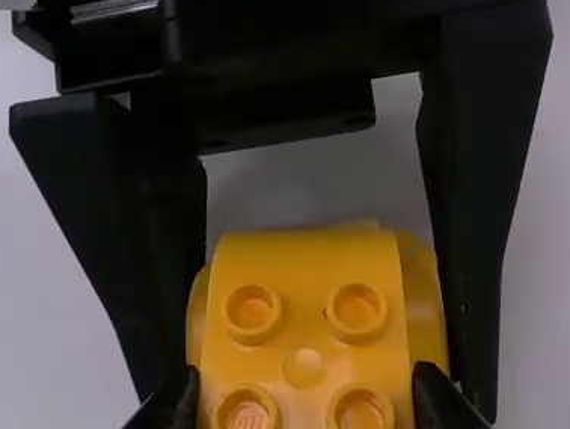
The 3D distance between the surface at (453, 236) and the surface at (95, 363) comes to 4 in.
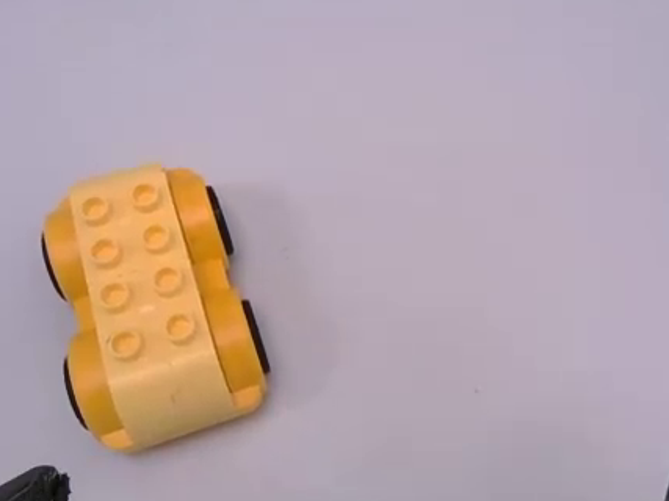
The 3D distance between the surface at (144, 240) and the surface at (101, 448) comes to 3 in.
